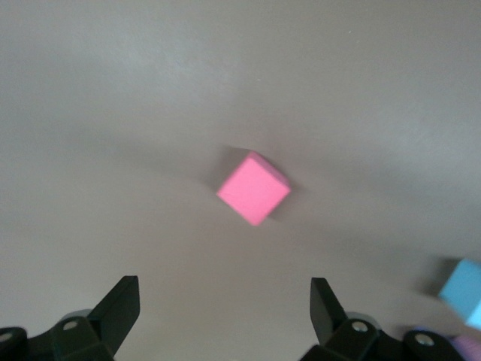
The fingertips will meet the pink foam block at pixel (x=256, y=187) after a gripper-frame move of 2.6 cm right, 4.3 cm up and 17.5 cm forward.
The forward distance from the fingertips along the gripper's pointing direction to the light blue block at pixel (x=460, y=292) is 20.6 cm.
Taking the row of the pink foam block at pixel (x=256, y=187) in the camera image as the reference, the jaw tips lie below it.
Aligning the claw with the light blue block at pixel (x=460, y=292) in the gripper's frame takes 29.4 cm right and 9.9 cm down.
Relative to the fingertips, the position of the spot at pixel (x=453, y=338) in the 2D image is lower.
